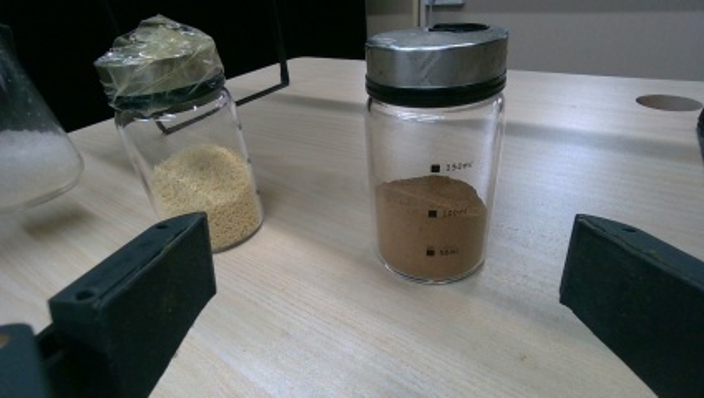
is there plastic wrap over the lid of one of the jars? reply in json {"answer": "yes"}
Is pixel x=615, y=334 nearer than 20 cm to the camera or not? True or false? true
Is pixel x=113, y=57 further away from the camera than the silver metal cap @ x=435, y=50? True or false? true
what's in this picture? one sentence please two clear jars with metallic lids, one holding brown powder and the other yellowish grains, sit on a light wooden table between dark gripper fingers, with part of another clear container of white stuff at the left edge.
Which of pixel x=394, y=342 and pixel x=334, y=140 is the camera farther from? pixel x=334, y=140
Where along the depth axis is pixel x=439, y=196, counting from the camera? 14.7 cm
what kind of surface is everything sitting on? a light wood-grain tabletop
